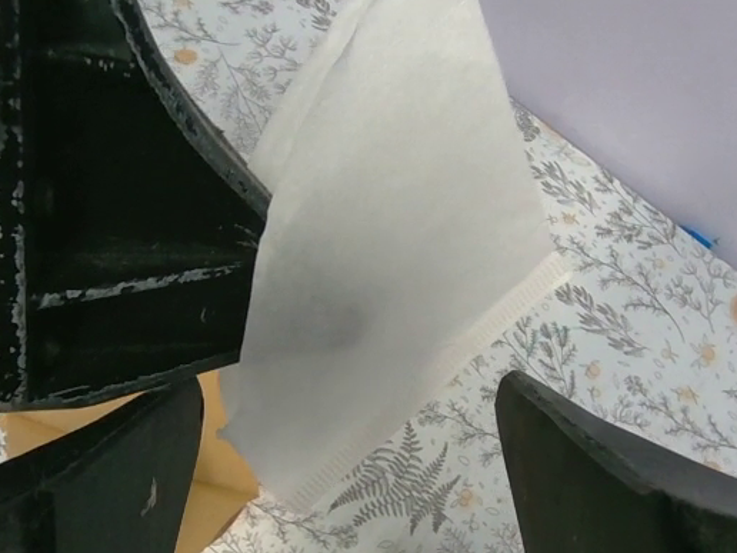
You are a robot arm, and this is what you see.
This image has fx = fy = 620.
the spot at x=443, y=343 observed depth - 159 mm
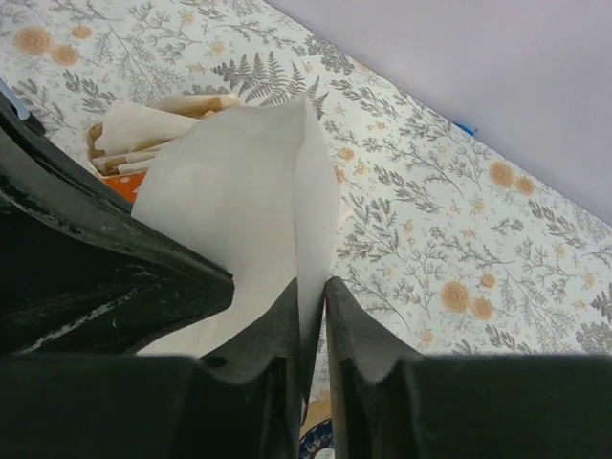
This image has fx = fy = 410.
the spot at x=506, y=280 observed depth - 549 mm
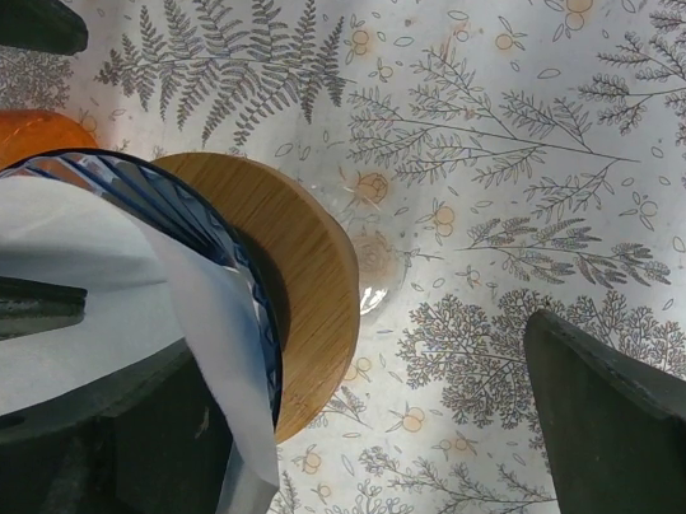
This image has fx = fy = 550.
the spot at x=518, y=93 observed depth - 286 mm
